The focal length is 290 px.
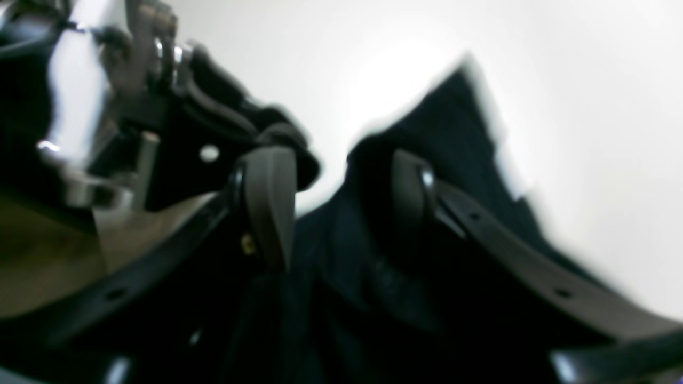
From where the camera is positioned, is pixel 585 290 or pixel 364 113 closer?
pixel 585 290

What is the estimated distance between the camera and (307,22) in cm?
27.9

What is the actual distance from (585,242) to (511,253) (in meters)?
0.169

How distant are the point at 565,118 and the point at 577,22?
109mm

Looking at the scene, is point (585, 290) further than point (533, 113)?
No

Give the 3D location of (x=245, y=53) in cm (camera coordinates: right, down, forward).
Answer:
(-8.9, -12.9, 27.0)

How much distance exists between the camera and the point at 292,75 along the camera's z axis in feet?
0.839

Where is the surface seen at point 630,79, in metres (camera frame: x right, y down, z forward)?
(0.230, -0.090, 0.229)

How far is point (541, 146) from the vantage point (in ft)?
0.693

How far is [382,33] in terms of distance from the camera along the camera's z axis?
0.872 feet

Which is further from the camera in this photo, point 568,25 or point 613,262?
point 568,25

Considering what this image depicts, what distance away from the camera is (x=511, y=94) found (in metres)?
0.230

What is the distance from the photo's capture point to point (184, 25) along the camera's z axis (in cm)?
29.3

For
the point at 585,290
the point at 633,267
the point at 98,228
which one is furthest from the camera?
the point at 98,228

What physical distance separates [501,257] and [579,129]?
0.705ft

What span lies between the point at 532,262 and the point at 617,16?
330 millimetres

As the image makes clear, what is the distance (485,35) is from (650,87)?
0.132 meters

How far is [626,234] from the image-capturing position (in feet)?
0.605

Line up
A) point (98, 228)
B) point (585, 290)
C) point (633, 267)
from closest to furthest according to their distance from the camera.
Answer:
point (585, 290), point (633, 267), point (98, 228)

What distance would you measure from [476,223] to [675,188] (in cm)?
22.5

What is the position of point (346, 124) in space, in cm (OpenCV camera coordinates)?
(0.3, -5.4, 23.2)

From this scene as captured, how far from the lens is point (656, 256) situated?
17.8 cm

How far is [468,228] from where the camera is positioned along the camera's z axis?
7.4cm
